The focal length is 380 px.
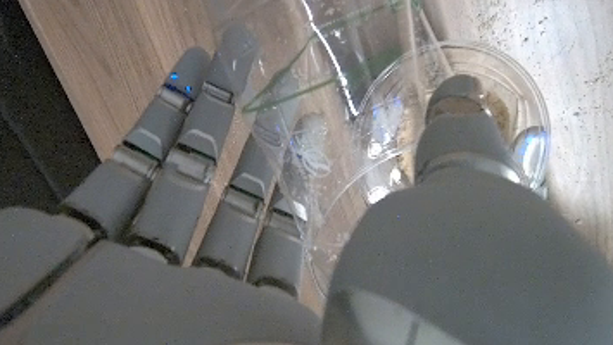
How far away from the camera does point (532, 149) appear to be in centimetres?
36.6

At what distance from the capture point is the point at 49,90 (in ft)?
1.62

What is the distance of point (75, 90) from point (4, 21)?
0.375ft

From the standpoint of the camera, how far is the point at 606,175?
0.37 meters

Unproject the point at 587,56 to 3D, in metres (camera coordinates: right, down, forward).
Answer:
(0.216, -0.084, 0.333)

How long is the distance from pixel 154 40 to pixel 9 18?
8.66 inches

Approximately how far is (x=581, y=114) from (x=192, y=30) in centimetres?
37.3

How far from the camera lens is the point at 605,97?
13.45 inches

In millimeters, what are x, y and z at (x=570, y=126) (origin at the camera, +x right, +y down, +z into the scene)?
(220, -35, 357)

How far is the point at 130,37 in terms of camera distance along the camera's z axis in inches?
17.34

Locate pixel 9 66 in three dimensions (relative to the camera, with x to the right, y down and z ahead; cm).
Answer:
(-38.6, -12.7, 45.4)

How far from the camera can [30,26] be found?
48.4 centimetres

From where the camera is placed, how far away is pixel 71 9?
445mm

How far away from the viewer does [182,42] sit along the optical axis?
16.80 inches

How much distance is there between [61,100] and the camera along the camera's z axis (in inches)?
19.90
